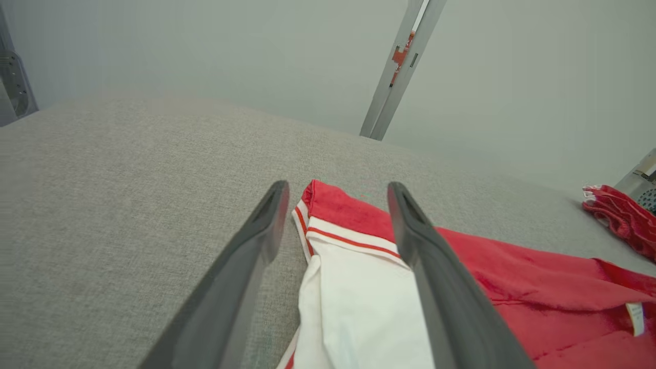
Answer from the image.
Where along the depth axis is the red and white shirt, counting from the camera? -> Its depth is about 17.2 cm.
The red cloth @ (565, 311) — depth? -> It's roughly 22.7 cm from the lens.
